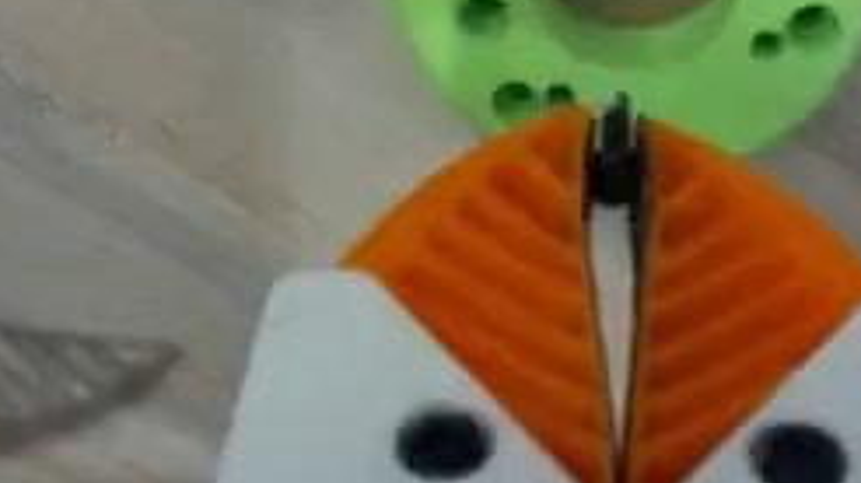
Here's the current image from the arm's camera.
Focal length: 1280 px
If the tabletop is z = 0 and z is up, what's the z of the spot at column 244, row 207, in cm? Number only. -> 0.0
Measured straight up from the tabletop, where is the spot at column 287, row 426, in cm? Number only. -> 15.1
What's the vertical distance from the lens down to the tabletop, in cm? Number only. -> 23.2
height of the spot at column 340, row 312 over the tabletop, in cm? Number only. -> 13.7
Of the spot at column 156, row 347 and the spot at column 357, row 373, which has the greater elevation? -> spot at column 357, row 373
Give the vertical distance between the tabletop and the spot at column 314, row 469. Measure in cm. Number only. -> 15.6
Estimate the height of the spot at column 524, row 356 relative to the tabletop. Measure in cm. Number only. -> 13.6
